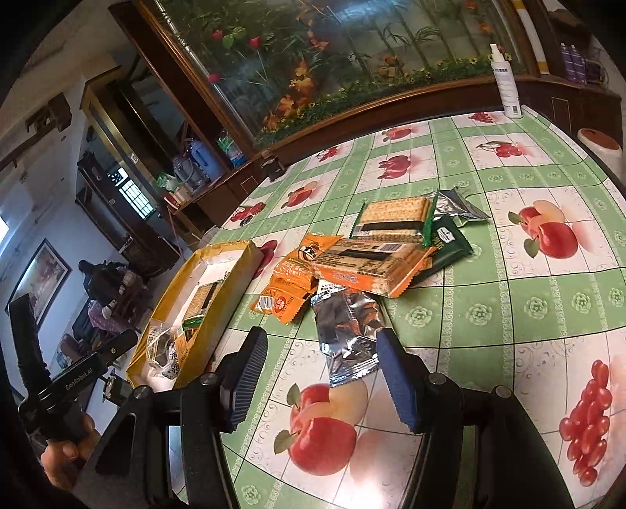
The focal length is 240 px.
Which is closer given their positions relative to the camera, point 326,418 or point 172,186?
point 326,418

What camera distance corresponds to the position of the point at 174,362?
0.928 feet

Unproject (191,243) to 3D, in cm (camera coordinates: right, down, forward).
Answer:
(-136.7, -28.4, 230.8)

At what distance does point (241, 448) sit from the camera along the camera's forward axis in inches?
6.80

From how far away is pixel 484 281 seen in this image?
0.563 feet

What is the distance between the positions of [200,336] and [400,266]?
245 millimetres

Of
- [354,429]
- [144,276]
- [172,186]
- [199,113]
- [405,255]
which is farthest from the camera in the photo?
[144,276]

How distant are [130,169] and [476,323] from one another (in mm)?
2710

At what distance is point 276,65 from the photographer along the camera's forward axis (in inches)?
38.07

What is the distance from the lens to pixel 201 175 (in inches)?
61.84

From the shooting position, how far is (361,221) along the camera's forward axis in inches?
10.64

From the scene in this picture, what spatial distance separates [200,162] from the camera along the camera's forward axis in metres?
1.508

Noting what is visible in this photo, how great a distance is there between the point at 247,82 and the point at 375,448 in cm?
164.8

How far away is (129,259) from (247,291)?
4.660 meters

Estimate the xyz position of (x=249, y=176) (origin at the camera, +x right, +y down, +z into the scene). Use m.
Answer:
(-0.478, -0.631, 1.501)

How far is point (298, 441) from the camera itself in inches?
6.26

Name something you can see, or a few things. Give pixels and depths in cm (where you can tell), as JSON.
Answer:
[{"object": "white spray bottle", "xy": [507, 82]}, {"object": "silver foil packet", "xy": [348, 337], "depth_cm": 18.1}, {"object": "green fruit-print cloth", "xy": [509, 298], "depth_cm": 14.9}]

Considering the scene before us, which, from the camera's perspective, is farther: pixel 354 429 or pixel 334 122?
pixel 334 122
